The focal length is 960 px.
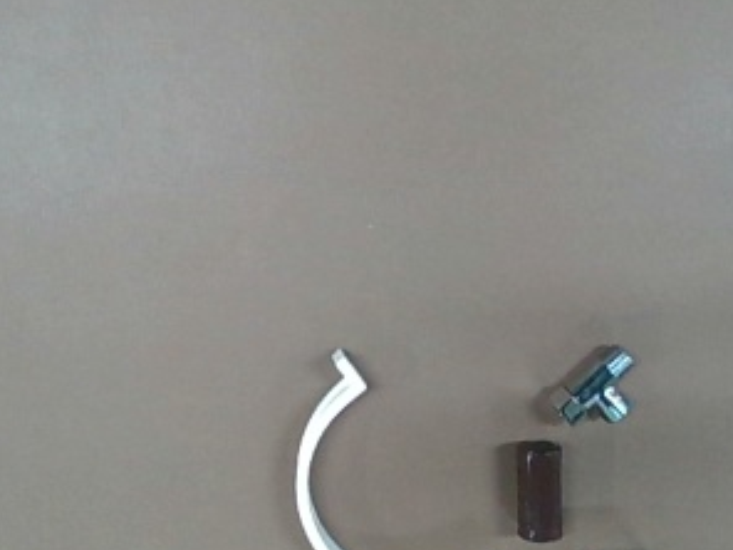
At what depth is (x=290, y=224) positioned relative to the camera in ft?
2.04

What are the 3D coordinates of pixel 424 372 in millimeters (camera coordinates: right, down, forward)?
(38, 64, 633)

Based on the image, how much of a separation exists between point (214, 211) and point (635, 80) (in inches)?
11.25

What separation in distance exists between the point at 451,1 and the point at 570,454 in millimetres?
308

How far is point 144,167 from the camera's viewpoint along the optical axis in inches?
24.14

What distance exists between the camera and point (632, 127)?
62.6 cm

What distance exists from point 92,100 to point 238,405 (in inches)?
8.51

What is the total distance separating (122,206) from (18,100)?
9.3 centimetres

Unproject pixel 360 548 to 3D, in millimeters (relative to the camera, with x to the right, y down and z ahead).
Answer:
(-4, 183, 641)

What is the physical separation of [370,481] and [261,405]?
8.9 centimetres

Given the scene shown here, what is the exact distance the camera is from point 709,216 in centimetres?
63.3

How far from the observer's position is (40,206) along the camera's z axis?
0.61 m

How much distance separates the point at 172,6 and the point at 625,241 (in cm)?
32.9

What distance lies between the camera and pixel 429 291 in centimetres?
62.9

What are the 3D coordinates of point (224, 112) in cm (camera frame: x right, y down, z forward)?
(-9.1, -10.3, 61.2)

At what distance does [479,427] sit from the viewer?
638 mm

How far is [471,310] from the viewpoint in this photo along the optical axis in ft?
2.07

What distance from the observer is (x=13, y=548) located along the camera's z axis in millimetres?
631
